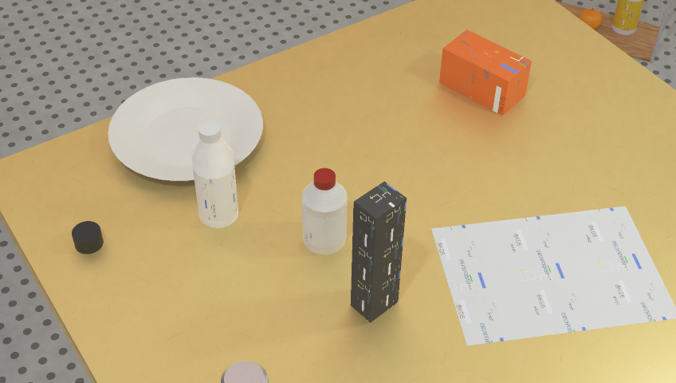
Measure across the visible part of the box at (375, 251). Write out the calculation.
Actual size ≈ 6.5 cm
Opposite edges: (352, 251), (402, 252)
Apparent size = √((402 − 352)² + (252 − 251)²) = 50 px
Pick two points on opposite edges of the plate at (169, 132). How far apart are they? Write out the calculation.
Actual size ≈ 23.9 cm
Opposite edges: (114, 152), (256, 103)
Apparent size = √((256 − 114)² + (152 − 103)²) = 150 px
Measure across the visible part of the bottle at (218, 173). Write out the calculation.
Actual size ≈ 5.6 cm
Opposite edges: (194, 176), (234, 172)
Apparent size = √((234 − 194)² + (176 − 172)²) = 40 px
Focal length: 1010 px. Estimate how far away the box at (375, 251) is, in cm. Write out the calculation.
Depth = focal length × actual size ÷ apparent size = 1010 × 6.5 ÷ 50 = 131.3 cm
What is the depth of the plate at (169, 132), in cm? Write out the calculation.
Depth = focal length × actual size ÷ apparent size = 1010 × 23.9 ÷ 150 = 160.9 cm
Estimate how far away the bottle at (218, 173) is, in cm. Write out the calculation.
Depth = focal length × actual size ÷ apparent size = 1010 × 5.6 ÷ 40 = 141.4 cm
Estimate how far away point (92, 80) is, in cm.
272.1
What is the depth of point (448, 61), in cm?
165.8
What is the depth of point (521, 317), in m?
1.36
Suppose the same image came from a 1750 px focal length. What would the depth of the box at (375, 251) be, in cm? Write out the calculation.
Depth = focal length × actual size ÷ apparent size = 1750 × 6.5 ÷ 50 = 227.5 cm
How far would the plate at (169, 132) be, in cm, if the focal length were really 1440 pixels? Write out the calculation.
Depth = focal length × actual size ÷ apparent size = 1440 × 23.9 ÷ 150 = 229.4 cm
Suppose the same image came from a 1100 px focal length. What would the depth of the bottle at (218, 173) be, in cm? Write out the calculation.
Depth = focal length × actual size ÷ apparent size = 1100 × 5.6 ÷ 40 = 154.0 cm
